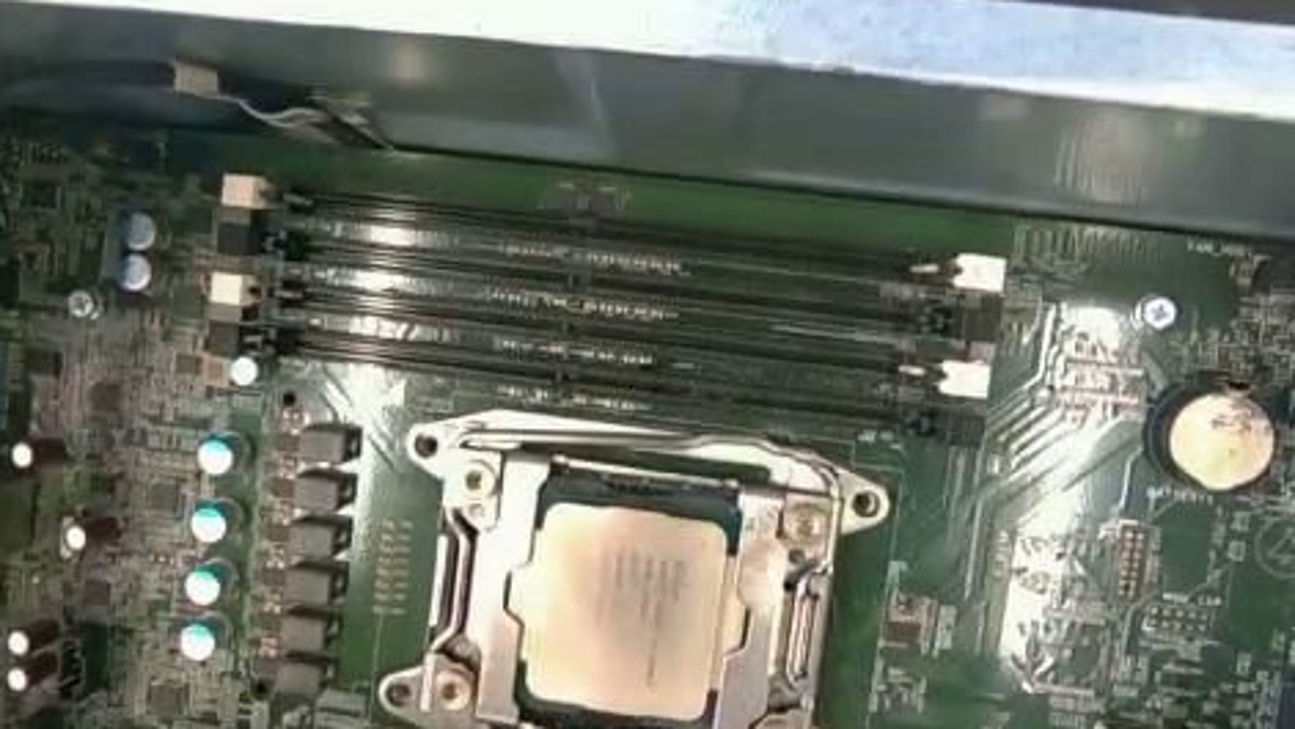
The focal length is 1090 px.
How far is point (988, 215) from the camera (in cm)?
21.7
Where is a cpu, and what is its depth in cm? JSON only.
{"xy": [622, 603], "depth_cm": 23.0}
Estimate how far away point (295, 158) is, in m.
0.241
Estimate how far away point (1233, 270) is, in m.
0.221
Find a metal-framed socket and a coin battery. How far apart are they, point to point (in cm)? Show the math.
Metal-framed socket: pixel (449, 590), depth ~ 23.8 cm
Coin battery: pixel (1213, 427), depth ~ 21.8 cm
Offset in the image plane ~ 16.0 cm
Depth offset = 23.8 - 21.8 = 2.0 cm
Total distance = sqrt(offset in the image plane**2 + depth offset**2) = sqrt(16.0**2 + 2.0**2) = 16.1 cm
